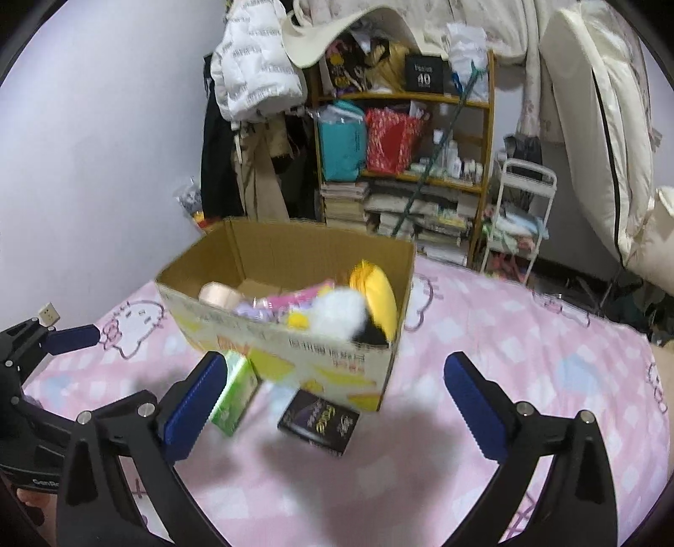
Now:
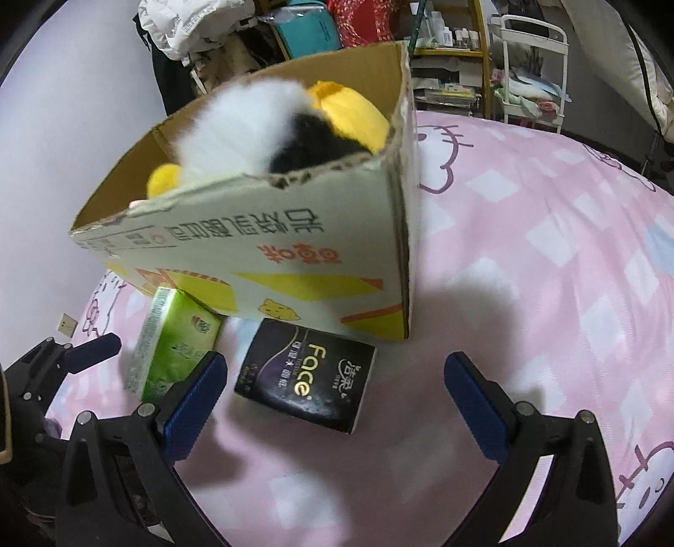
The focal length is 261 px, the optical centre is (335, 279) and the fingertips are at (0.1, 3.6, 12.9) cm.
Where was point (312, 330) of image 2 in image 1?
[326, 400]
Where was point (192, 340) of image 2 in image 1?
[246, 389]
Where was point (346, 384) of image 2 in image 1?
[344, 430]
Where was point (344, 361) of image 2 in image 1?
[344, 417]
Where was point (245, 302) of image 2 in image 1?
[295, 377]
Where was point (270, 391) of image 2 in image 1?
[301, 427]
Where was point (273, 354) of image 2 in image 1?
[303, 408]
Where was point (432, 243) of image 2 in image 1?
[401, 361]
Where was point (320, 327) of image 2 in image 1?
[332, 398]
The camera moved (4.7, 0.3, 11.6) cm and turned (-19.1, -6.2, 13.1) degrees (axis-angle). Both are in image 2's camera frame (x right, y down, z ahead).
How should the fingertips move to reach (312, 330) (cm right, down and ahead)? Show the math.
Match in image 1: (326, 400)
Lens distortion: small
Without the rotation = (326, 400) rotated by (19.1, 6.2, -13.1) degrees = (370, 302)
Shift in x = 370 - 312 = 58 px
Pixels from centre = 370 - 335 = 35 px
Depth = (focal length × move right - pixels from centre × move ahead) / shift = (261 × 4.7 - 35 × 11.6) / 58 = (1226.7 - 406) / 58 = 820.7 / 58 = 14.2 cm
Right of the camera = (x - centre x) × depth / focal length = (312 - 335) × 14.2 / 261 = -1.3 cm
Down from the camera = (y - centre y) × depth / focal length = (330 - 279) × 14.2 / 261 = 2.8 cm
From the fingertips = (right, down, depth) - fingertips = (-1.3, 2.8, 14.2) - (0.1, 3.6, 12.9) = (-1.4, -0.8, 1.3) cm
Between the fingers? maybe
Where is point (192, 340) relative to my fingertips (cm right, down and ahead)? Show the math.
Match in image 1: (246, 389)
Lens distortion: too large to triangulate
Depth by eye ≈ 14.7 cm
Right of the camera ≈ -9.2 cm
Down from the camera ≈ 3.9 cm
From the fingertips = (right, down, depth) - fingertips = (-9.2, 3.9, 14.7) - (0.1, 3.6, 12.9) = (-9.3, 0.3, 1.8) cm
Between the fingers? no
